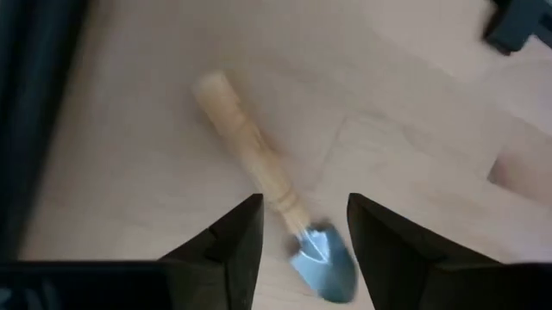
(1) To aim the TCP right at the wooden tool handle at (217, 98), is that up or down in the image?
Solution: up
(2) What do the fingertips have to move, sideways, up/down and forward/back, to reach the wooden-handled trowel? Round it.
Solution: 1 inch right, 3 inches down, 2 inches forward
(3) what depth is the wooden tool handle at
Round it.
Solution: 5 inches
